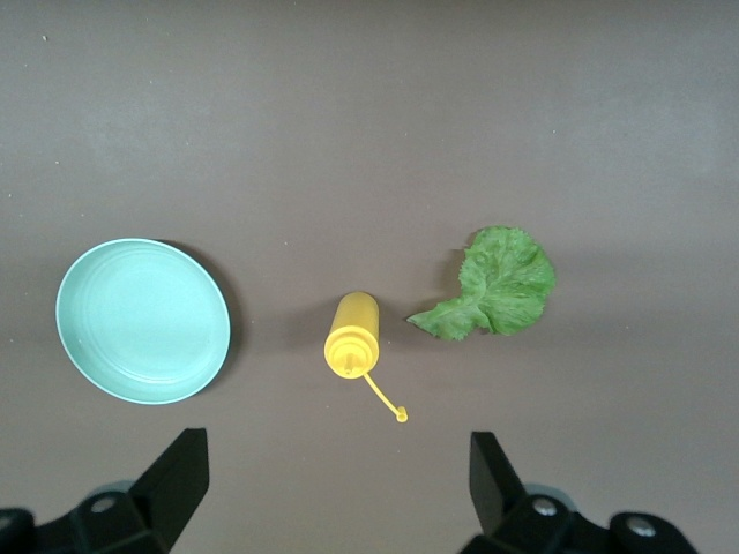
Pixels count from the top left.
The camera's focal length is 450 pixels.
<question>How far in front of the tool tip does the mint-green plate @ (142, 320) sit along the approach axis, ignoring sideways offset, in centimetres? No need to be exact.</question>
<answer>Estimated 36 centimetres.</answer>
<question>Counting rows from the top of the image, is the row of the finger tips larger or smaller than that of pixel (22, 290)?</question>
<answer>The row number is larger for the finger tips.</answer>
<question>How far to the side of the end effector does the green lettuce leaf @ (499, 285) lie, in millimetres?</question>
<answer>That's 157 millimetres to the right.</answer>
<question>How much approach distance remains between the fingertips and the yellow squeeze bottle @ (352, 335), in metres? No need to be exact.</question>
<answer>0.22 metres in the pointing direction.</answer>
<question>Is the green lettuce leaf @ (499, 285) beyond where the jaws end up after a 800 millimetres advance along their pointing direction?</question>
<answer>no</answer>
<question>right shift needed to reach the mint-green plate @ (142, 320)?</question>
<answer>no</answer>
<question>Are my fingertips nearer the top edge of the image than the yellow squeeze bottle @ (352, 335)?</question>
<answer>No.</answer>
